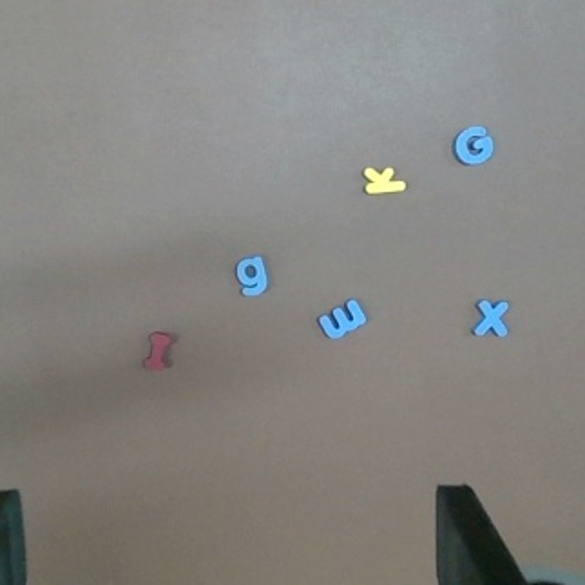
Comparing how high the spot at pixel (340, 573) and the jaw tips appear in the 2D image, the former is lower.
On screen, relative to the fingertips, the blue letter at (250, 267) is higher.
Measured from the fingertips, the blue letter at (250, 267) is 17.3 in away.
